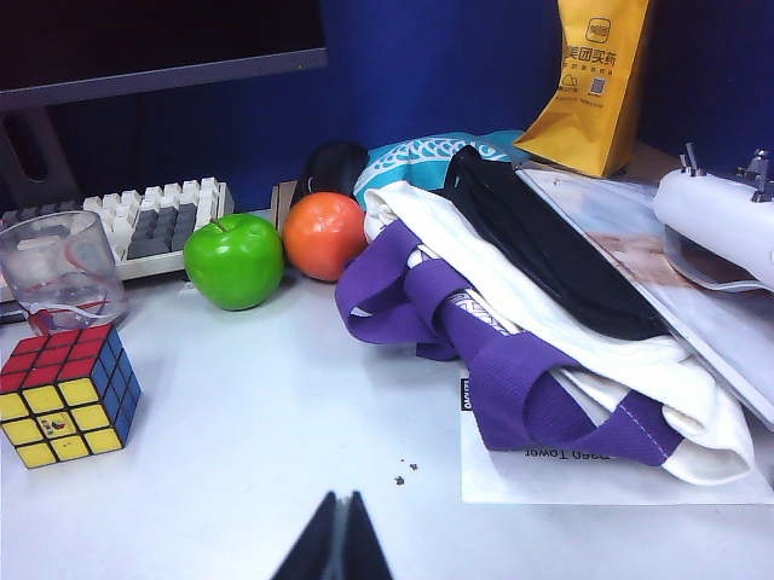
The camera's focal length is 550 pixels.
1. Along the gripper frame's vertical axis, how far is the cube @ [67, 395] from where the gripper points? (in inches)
down: 5.2
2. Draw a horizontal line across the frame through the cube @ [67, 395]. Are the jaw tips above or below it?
below
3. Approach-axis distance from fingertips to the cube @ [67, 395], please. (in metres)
0.166
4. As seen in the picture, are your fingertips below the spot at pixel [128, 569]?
no
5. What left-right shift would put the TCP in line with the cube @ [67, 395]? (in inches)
left: 7.0
